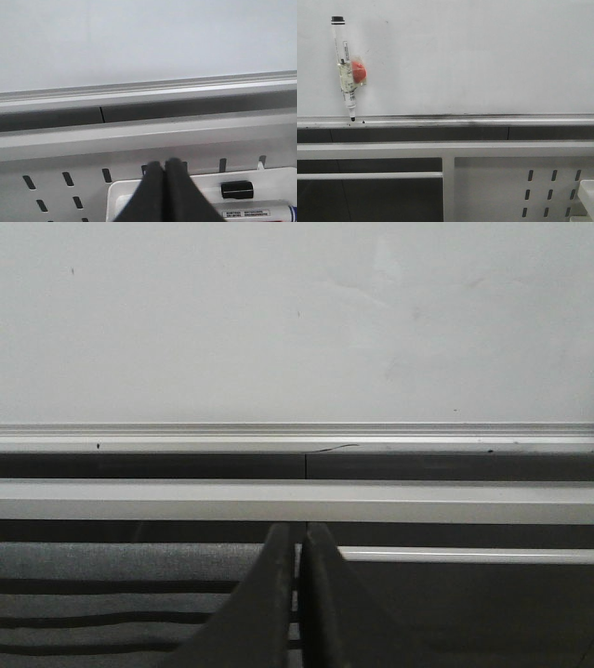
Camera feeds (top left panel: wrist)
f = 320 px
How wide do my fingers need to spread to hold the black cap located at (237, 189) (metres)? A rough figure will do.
0.02 m

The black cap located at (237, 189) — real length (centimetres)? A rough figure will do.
3 cm

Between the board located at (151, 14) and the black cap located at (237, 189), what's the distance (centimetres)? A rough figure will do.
20 cm

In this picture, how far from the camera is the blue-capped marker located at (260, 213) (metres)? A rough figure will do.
0.32 m

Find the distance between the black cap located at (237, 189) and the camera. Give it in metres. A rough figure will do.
0.33 m

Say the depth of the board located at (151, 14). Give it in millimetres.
246 mm

